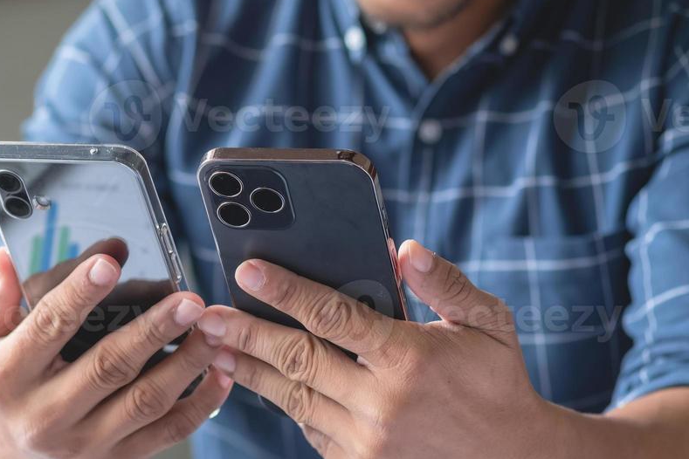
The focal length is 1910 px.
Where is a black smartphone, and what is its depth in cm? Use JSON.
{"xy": [302, 222], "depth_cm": 91.8}
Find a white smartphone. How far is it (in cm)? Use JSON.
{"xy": [82, 227], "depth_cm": 98.4}
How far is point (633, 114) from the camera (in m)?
1.313
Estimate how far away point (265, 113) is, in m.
1.408
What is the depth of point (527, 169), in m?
1.343
